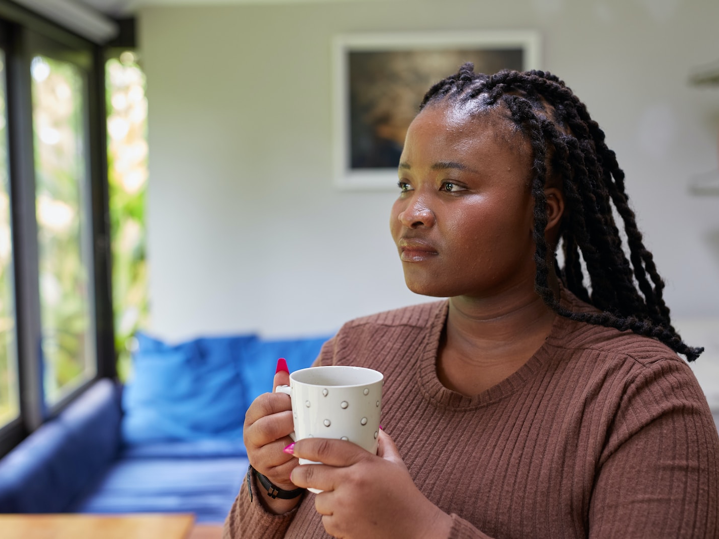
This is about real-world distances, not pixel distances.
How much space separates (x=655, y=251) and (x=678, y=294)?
226 millimetres

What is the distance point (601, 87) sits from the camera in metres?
3.07

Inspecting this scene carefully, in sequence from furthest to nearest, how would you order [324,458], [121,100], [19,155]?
1. [121,100]
2. [19,155]
3. [324,458]

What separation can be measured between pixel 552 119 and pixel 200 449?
2356 millimetres

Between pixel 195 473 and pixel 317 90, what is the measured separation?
69.4 inches

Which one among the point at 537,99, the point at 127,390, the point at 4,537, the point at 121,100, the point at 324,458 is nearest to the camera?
the point at 324,458

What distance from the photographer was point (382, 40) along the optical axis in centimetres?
306

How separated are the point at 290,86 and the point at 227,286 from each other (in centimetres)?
99

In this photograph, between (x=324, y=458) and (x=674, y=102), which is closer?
(x=324, y=458)

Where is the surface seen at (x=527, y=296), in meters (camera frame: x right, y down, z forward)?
(0.22, 0.04, 0.88)

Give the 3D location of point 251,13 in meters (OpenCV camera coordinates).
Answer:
(-0.50, -1.19, 3.11)

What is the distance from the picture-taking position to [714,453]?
2.26 ft

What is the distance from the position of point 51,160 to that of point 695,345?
2.65 m

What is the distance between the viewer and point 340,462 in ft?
2.06

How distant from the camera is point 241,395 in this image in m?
2.93

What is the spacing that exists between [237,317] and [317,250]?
0.51 m

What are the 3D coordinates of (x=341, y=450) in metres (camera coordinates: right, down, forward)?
(-0.02, 0.17, 0.63)

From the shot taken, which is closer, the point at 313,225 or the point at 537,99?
the point at 537,99

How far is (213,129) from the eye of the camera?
3171 mm

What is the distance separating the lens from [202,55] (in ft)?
10.3

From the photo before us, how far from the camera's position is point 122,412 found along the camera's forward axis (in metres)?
3.07

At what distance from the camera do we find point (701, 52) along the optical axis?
3041 millimetres

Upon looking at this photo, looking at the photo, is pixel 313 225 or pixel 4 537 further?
pixel 313 225
